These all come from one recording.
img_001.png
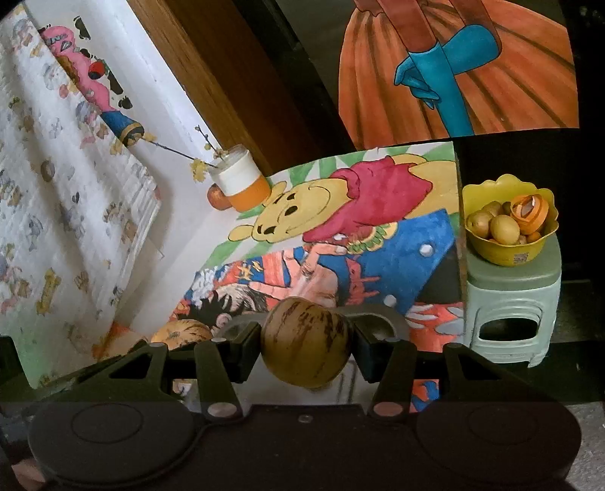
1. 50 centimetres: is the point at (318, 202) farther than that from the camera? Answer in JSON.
{"result": false}
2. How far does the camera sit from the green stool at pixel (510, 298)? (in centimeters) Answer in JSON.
{"result_cm": 45.4}
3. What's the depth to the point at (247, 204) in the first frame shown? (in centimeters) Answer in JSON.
{"result_cm": 49.0}
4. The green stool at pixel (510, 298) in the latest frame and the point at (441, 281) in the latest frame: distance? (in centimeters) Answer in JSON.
{"result_cm": 40.4}
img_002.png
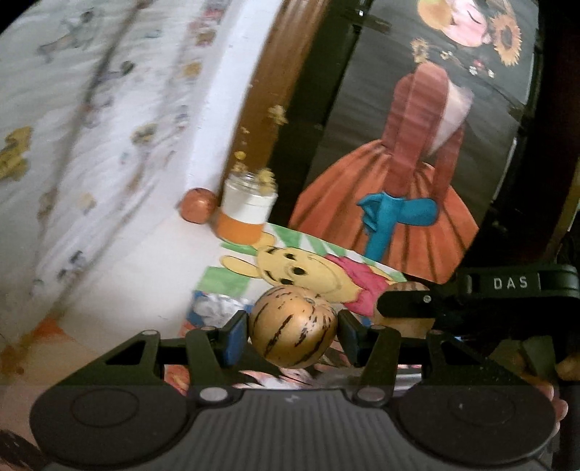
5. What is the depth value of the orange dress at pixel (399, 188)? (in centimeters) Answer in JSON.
{"result_cm": 70.1}
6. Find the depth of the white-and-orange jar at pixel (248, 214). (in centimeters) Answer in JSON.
{"result_cm": 40.6}
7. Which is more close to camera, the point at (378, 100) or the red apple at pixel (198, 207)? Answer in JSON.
{"result": "red apple at pixel (198, 207)"}
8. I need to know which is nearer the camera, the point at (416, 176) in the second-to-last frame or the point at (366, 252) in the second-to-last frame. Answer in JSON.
{"result": "point at (366, 252) in the second-to-last frame"}
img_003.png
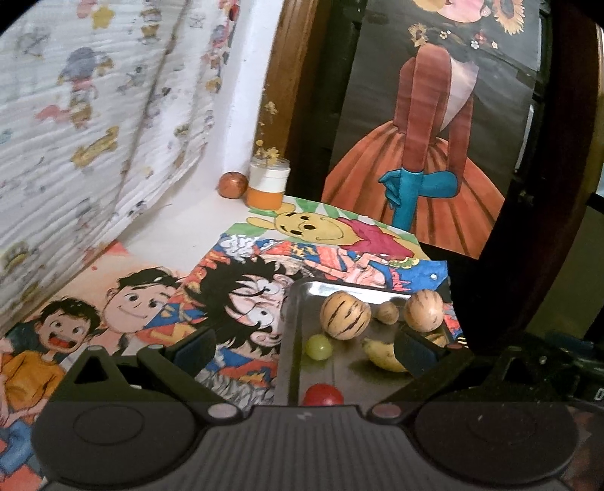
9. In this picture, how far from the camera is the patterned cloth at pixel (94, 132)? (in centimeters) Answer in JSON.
{"result_cm": 20.6}
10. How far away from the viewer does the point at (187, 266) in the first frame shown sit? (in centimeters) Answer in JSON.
{"result_cm": 46.8}
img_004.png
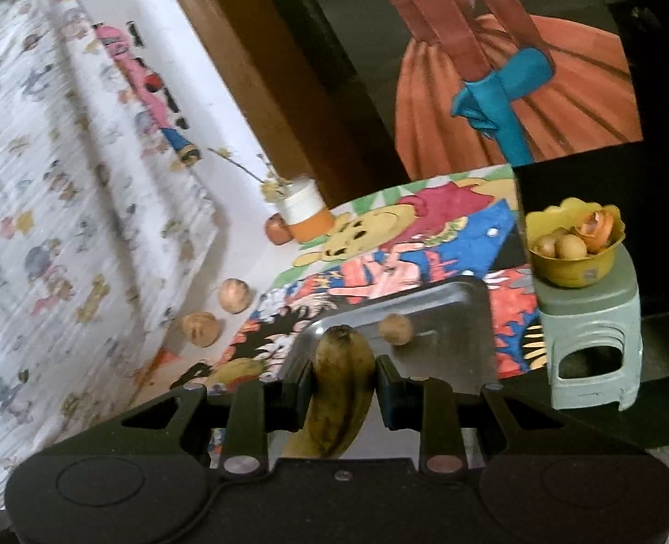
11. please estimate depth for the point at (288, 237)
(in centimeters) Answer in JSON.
{"result_cm": 67.3}
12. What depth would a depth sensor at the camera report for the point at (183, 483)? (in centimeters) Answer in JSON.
{"result_cm": 4.6}
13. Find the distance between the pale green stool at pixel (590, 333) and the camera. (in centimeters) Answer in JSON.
{"result_cm": 52.8}
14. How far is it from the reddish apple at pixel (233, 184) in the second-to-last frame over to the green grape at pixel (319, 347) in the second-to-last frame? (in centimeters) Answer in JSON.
{"result_cm": 44.1}
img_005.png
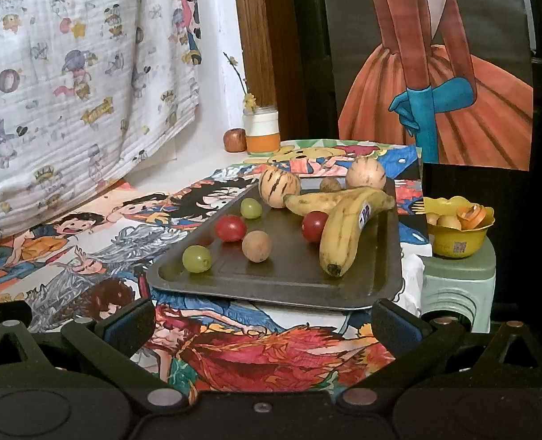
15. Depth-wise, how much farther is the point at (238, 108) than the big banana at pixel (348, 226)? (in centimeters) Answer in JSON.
{"result_cm": 58.2}
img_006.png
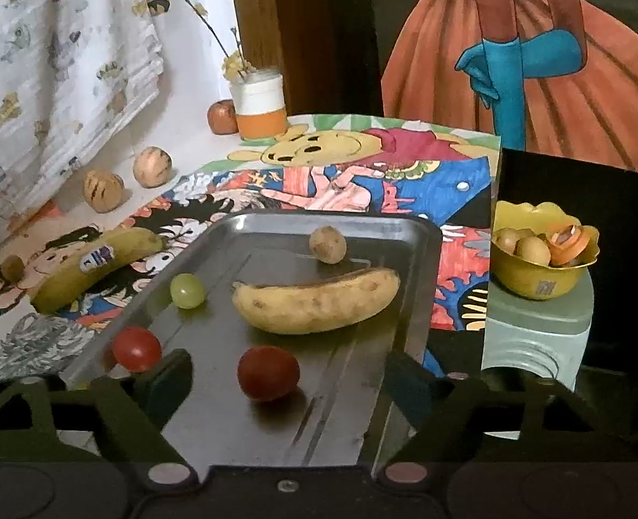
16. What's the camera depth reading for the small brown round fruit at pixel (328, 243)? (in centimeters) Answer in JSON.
{"result_cm": 29.5}
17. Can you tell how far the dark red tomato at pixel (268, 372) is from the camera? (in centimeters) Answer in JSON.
{"result_cm": 19.5}
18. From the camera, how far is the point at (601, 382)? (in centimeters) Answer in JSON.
{"result_cm": 83.6}
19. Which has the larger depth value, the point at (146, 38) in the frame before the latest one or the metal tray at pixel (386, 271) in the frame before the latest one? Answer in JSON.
{"result": "point at (146, 38) in the frame before the latest one"}
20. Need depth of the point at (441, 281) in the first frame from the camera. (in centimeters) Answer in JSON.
{"result_cm": 19.8}
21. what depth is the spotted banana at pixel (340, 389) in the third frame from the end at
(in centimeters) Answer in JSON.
{"result_cm": 12.1}
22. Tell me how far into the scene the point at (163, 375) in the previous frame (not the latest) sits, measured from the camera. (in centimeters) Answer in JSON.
{"result_cm": 17.4}
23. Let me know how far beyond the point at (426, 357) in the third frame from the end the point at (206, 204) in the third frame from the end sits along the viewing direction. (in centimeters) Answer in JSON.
{"result_cm": 30.8}
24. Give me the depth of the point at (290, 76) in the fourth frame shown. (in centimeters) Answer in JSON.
{"result_cm": 64.4}
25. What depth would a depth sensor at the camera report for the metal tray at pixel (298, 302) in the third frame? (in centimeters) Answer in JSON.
{"result_cm": 32.8}
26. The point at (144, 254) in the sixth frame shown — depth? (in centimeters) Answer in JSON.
{"result_cm": 33.7}
